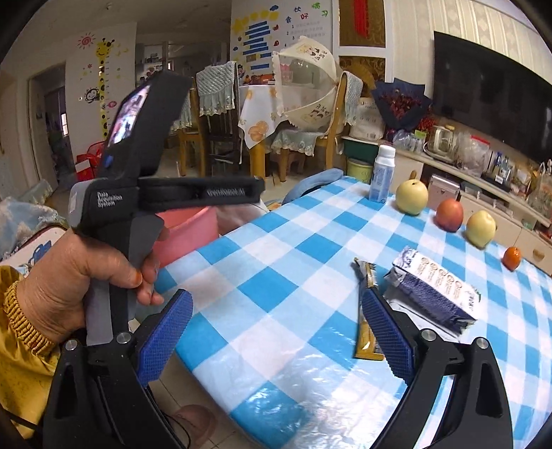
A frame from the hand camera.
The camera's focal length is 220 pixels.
How far does point (223, 342) lie from the point of view of this shot in meters? Roughly is fine. ~0.2 m
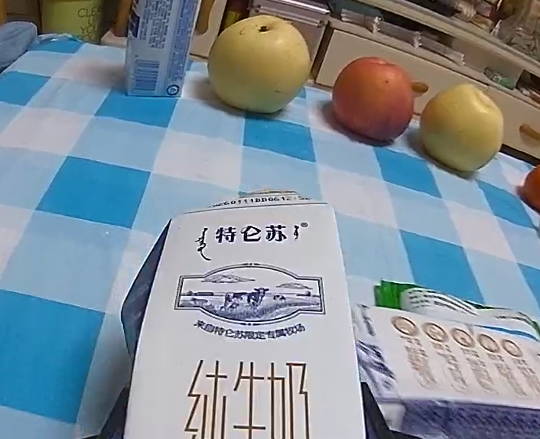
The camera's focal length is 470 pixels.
How far does point (472, 54) lie from the point of view of this shot in meters? Roughly is fine. ~1.4 m
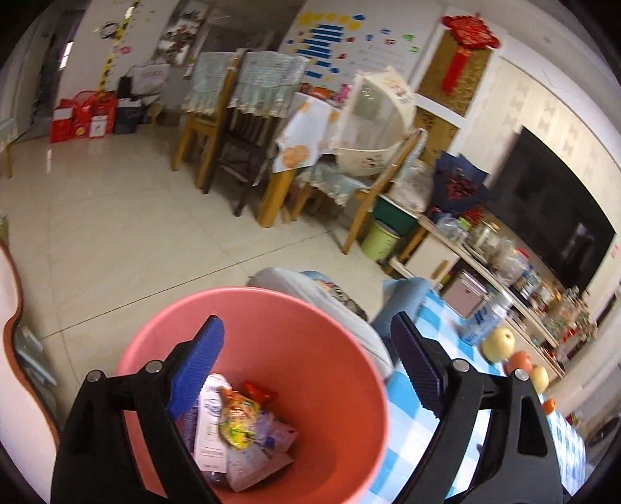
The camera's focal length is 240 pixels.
How far does point (342, 296) lie from the point of view of this shot in meters? Roughly is fine. ~0.7 m
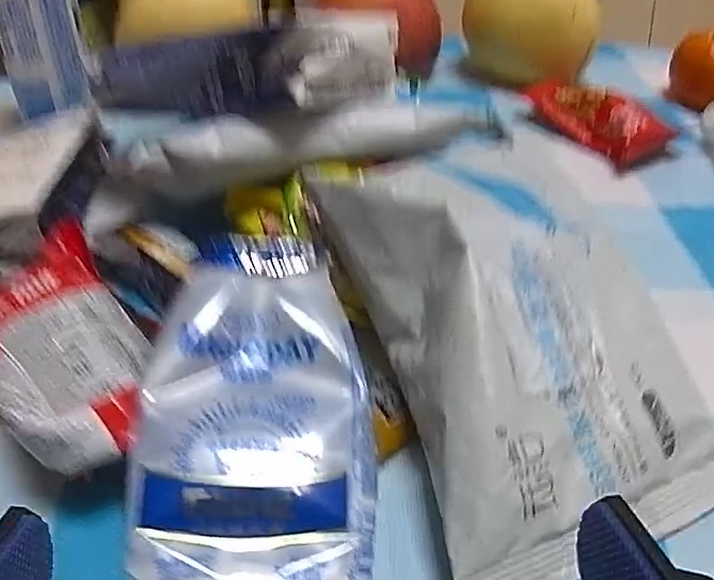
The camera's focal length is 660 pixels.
How far does point (462, 131) lie from the point of view of this shot in meters? Roughly is fine. ~0.2 m
